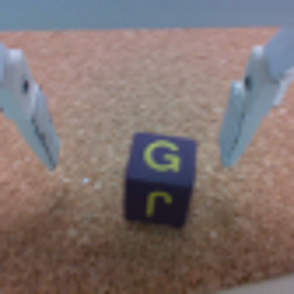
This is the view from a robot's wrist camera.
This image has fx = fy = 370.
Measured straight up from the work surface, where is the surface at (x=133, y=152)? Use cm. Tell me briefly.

Relative to the work surface, the height of the surface at (x=133, y=152) is 3.6 cm.

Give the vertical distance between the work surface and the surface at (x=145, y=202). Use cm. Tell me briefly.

Relative to the work surface, the height of the surface at (x=145, y=202) is 1.9 cm.

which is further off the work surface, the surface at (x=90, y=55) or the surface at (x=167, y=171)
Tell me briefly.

Of the surface at (x=90, y=55) and the surface at (x=167, y=171), the surface at (x=167, y=171) is higher.

